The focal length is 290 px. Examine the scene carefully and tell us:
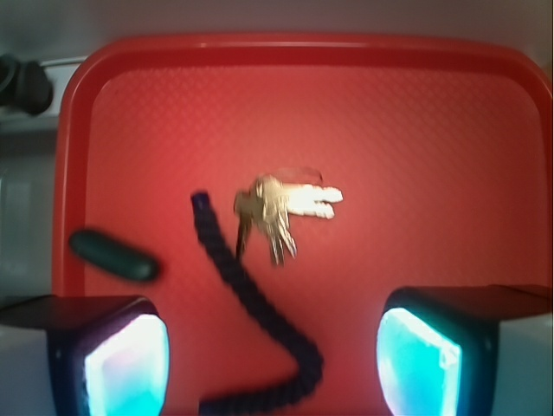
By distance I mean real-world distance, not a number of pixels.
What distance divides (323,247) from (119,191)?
163mm

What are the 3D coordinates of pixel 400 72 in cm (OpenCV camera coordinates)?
(11.1, -11.3, 22.4)

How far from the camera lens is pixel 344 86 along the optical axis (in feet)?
0.732

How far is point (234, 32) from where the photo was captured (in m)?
0.225

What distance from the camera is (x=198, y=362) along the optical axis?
0.702 ft

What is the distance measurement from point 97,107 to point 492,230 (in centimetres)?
33.4

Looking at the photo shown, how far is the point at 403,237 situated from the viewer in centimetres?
21.8

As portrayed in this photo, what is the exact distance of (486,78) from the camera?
0.224m

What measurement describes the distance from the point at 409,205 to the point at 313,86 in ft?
0.392

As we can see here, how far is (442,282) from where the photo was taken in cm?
21.6

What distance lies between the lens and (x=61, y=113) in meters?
0.215

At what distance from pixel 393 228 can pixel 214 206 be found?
0.139m

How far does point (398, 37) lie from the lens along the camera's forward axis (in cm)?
21.8

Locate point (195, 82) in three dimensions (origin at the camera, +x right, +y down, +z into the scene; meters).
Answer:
(-0.054, -0.102, 0.223)

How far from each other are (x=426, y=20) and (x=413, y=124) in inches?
3.13

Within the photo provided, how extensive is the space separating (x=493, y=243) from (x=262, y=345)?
20.1cm

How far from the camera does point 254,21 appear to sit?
0.713ft

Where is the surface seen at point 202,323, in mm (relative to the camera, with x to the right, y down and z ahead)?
(-46, 85, 215)
